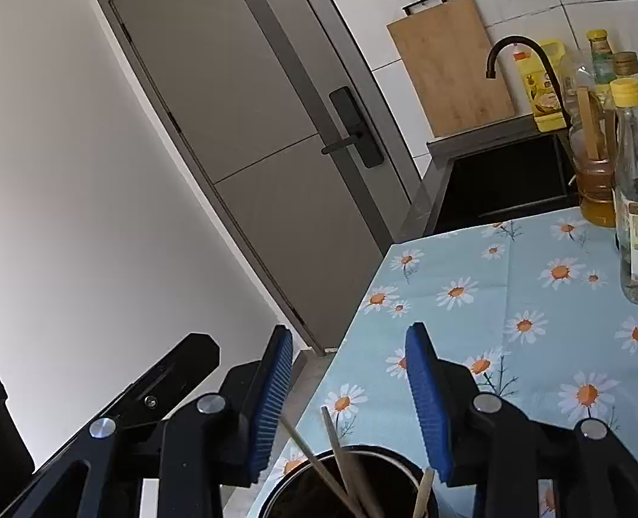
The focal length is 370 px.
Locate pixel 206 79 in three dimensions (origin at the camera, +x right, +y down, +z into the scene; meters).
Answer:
(-0.448, -0.688, 1.260)

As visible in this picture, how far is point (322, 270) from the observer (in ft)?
5.305

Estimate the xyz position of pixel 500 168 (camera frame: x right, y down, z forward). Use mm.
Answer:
(499, -249, 906)

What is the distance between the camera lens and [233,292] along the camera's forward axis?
5.708 feet

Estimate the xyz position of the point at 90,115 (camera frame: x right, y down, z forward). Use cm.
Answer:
(-95.5, -57.5, 122.2)

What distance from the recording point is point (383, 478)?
0.188m

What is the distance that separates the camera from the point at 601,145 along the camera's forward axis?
0.373m

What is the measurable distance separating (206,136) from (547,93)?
126.3cm

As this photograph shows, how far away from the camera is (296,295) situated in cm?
179.4

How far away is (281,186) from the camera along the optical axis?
4.685 feet

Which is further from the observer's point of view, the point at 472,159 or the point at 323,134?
the point at 323,134

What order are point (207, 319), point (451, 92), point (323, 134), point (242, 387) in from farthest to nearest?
point (207, 319) → point (323, 134) → point (451, 92) → point (242, 387)

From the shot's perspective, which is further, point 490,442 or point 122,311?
point 122,311

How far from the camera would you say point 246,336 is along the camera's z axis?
1.760m

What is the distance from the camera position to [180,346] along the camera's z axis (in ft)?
0.491

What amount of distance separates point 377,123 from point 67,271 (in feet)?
3.941

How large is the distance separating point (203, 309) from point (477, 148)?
127.9 cm

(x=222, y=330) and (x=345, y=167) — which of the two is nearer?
(x=345, y=167)

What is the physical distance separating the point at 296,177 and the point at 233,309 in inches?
28.63

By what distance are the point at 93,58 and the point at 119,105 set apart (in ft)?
0.885

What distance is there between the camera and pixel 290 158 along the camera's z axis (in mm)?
1335

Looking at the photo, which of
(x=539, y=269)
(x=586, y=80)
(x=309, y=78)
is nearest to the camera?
(x=586, y=80)

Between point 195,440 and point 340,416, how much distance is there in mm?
398
